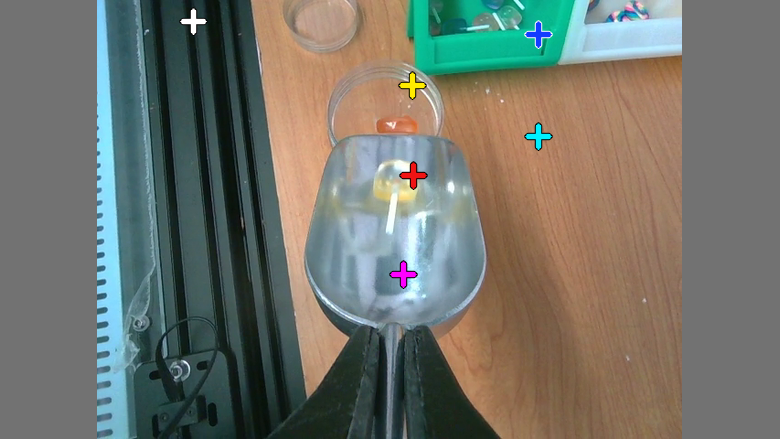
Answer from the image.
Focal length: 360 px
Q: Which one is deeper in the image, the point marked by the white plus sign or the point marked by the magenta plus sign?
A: point marked by the white plus sign
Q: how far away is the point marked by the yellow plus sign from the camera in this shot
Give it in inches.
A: 7.8
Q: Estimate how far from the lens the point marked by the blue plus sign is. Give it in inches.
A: 11.0
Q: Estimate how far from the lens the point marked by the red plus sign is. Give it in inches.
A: 5.8
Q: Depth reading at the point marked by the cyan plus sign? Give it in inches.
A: 12.3
